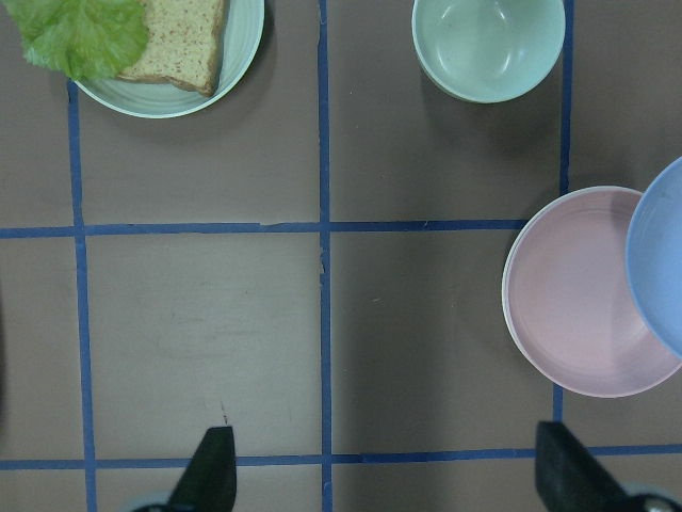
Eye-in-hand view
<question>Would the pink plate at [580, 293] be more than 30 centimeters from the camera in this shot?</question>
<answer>yes</answer>
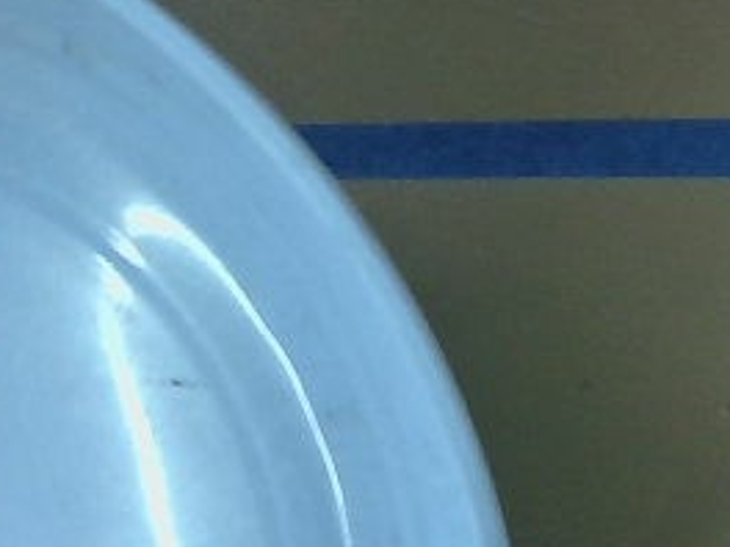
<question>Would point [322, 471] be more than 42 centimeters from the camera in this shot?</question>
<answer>no</answer>
